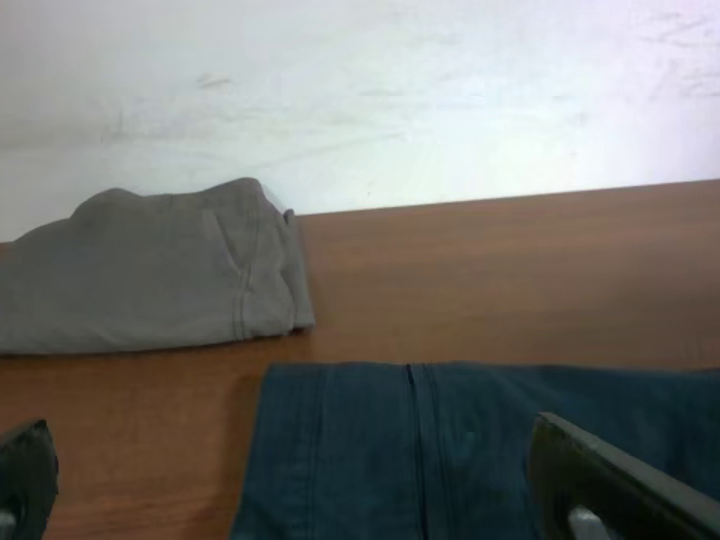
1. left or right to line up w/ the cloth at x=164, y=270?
left
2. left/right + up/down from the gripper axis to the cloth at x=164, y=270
left: 123 mm, then down: 130 mm
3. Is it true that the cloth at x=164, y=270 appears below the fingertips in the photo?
no
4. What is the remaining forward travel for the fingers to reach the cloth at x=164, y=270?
344 mm
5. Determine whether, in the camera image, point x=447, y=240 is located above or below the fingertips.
above
